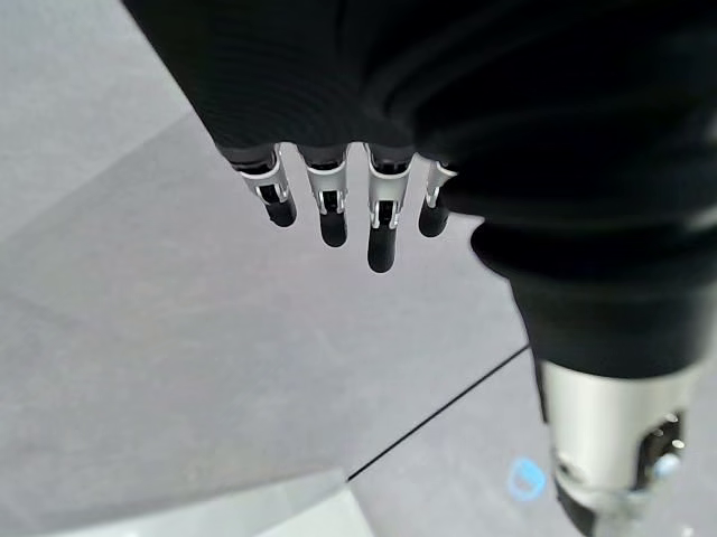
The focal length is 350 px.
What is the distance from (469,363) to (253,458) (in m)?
0.396

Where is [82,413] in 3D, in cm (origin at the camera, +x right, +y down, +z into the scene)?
(-52.0, 22.9, 64.2)

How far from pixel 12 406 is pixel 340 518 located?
0.675 meters

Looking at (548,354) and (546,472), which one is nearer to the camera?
(548,354)

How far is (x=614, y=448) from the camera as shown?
8.1 centimetres

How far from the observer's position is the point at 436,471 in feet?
1.810

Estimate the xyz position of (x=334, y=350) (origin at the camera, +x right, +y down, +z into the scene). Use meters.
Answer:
(-0.059, 0.113, 0.635)

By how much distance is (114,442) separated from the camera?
620 mm

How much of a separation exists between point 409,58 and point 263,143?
4.8 cm

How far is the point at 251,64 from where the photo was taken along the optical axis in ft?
0.216

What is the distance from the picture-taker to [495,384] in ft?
1.897

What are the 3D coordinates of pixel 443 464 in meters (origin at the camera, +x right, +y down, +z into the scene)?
(0.120, 0.278, 0.553)

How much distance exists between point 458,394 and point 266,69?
588 millimetres

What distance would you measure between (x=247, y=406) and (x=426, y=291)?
0.381 meters

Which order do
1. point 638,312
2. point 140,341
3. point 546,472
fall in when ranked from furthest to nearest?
point 140,341 → point 546,472 → point 638,312

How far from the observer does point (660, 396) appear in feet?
0.228

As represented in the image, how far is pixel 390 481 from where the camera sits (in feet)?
1.820

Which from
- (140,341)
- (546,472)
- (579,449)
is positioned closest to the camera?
(579,449)

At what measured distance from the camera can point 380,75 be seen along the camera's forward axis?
2.44 inches

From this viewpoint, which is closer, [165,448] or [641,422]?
[641,422]

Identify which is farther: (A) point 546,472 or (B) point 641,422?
(A) point 546,472

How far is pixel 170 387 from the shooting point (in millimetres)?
644

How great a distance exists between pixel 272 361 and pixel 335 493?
254mm
